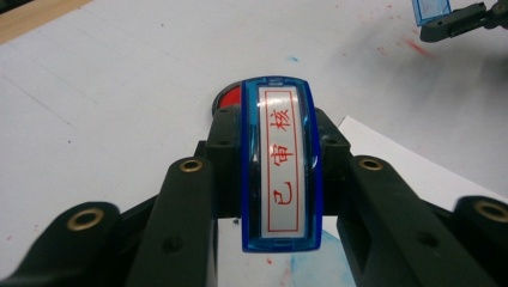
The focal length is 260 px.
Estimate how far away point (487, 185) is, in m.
0.208
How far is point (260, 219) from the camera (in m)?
0.082
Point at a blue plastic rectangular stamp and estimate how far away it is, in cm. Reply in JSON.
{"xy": [280, 151], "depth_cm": 8.3}
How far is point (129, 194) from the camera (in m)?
0.194
